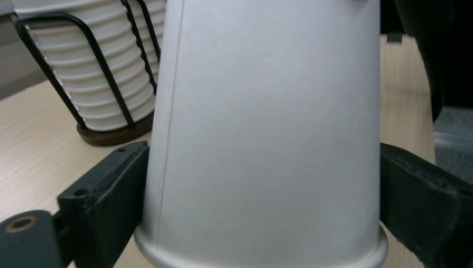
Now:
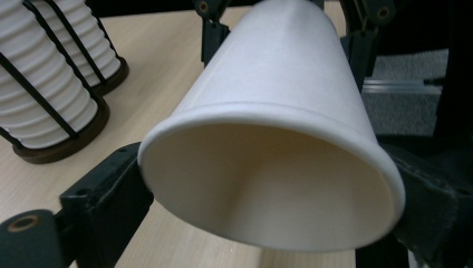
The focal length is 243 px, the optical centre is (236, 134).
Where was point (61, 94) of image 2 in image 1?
[131, 82]
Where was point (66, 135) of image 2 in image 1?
[125, 123]
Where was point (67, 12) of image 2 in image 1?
[152, 13]
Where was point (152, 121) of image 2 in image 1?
hidden
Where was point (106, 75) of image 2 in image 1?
hidden
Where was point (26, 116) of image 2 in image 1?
[96, 97]
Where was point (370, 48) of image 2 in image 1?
moved
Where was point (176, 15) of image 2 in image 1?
hidden
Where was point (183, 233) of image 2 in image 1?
hidden
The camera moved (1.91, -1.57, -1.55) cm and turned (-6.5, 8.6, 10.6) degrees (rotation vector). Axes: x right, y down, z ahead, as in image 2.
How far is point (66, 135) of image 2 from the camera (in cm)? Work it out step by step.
In image 1: (125, 123)
Lens distortion: small
With the camera's turn undone = (125, 123) rotated by (6.5, -8.6, -10.6) degrees = (74, 119)
Disparity in y = 119 - 135 = -16 px
Pixels from centre = 119 - 134 = -15 px
Depth = (focal length × move down - pixels from centre × move ahead) / disparity = (243 × (-1.57) - (-15) × (-1.55)) / (-16) = (-381.51 - 23.25) / (-16) = -404.76 / (-16) = 25.3 cm
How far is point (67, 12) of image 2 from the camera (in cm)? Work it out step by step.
In image 1: (152, 13)
Lens distortion: small
With the camera's turn undone = (152, 13) rotated by (6.5, -8.6, -10.6) degrees = (74, -10)
Disparity in y = -10 - 12 = -22 px
Pixels from centre = -10 - 134 = -144 px
Depth = (focal length × move down - pixels from centre × move ahead) / disparity = (243 × (-1.57) - (-144) × (-1.55)) / (-22) = (-381.51 - 223.2) / (-22) = -604.71 / (-22) = 27.5 cm
